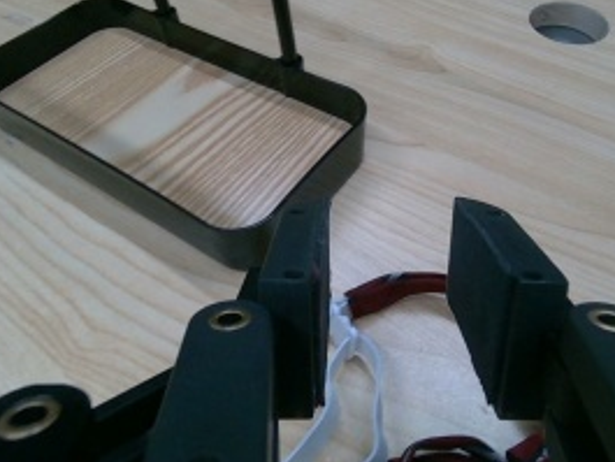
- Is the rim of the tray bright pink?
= No, the rim is dark, almost black
- Figure out the depth difference between point [22, 351] and the closer point [472, 405]
Use m. Just the number.
= 0.030
- depth from camera for the black tray at [161, 119]
Use m. Just the number.
= 0.269
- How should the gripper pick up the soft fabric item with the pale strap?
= Pinch the fabric gently
- How much distance separates the camera from point [432, 437]? Use m. Just the number.
= 0.161
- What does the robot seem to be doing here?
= Reaching to pick up the fabric item
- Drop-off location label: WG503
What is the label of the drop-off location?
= WG503
